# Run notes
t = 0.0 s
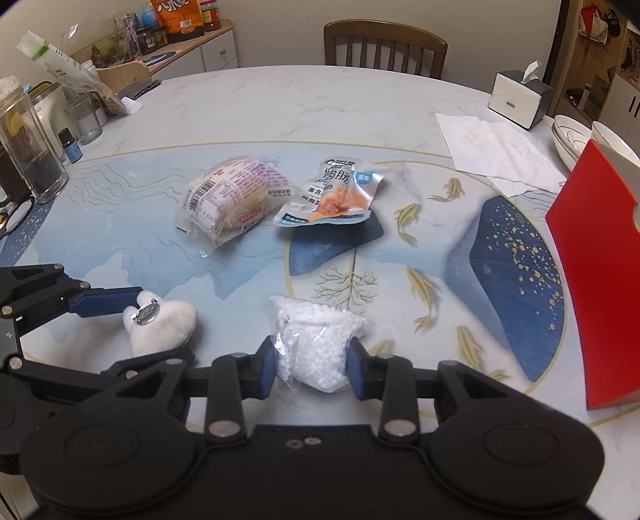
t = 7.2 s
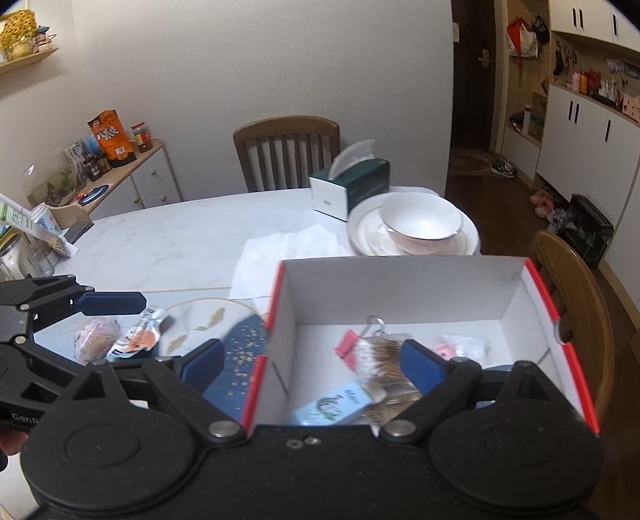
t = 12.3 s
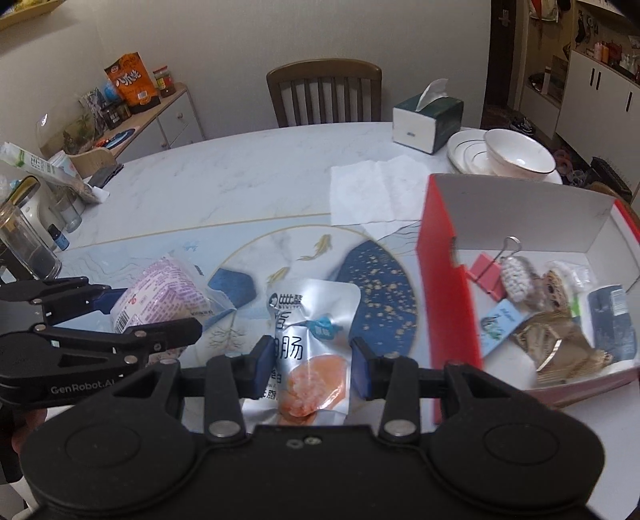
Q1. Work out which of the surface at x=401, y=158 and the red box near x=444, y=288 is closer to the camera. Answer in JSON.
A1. {"result": "red box near x=444, y=288"}

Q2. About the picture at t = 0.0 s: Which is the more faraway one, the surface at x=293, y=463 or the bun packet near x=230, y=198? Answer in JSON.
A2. {"result": "bun packet near x=230, y=198"}

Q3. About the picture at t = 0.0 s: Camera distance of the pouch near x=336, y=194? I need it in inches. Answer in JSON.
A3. {"result_in": 9}

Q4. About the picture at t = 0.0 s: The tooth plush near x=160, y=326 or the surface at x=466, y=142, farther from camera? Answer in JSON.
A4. {"result": "surface at x=466, y=142"}

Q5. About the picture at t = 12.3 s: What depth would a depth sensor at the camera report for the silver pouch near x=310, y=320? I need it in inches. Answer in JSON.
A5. {"result_in": 6}

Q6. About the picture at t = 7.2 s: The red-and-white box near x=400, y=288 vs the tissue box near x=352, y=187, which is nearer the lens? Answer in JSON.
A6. {"result": "red-and-white box"}

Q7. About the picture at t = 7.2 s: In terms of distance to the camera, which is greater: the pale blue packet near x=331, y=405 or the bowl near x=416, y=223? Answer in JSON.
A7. {"result": "bowl"}

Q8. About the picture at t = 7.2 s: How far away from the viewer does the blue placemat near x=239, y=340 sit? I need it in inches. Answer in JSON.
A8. {"result_in": 15}

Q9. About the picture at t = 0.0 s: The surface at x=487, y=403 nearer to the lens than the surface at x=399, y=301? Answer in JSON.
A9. {"result": true}

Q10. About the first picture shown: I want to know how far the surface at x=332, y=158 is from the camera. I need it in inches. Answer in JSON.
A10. {"result_in": 11}

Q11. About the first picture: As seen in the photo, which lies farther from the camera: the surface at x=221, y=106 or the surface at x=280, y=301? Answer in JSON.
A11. {"result": "surface at x=221, y=106"}

